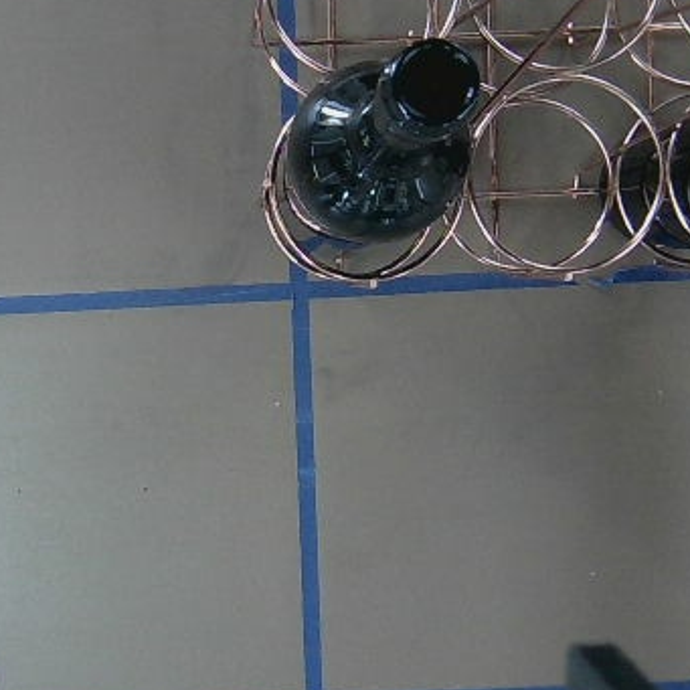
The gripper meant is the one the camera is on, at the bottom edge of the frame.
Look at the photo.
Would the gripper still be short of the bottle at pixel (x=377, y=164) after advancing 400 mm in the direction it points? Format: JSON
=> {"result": false}
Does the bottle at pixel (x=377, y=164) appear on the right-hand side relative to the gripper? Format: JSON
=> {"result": true}
